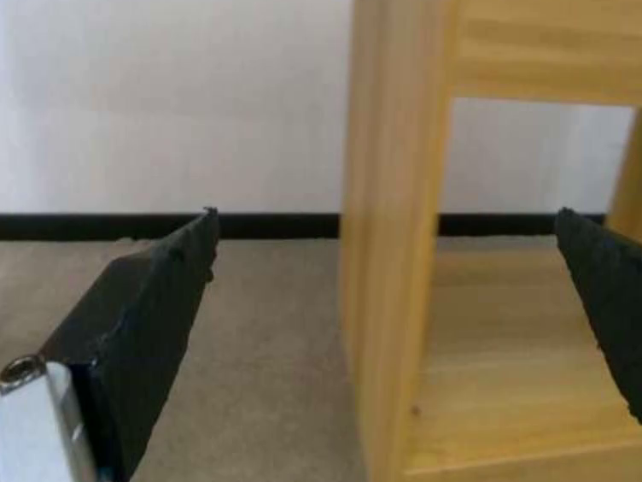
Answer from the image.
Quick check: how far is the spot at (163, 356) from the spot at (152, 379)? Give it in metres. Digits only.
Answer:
0.006
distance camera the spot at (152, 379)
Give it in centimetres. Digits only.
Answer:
9.0
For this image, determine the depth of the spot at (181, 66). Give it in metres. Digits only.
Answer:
0.857
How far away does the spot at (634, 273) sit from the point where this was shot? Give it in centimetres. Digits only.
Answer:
8.4
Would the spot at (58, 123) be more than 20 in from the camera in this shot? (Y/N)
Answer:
Y
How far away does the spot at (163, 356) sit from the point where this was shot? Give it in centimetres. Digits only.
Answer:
9.5
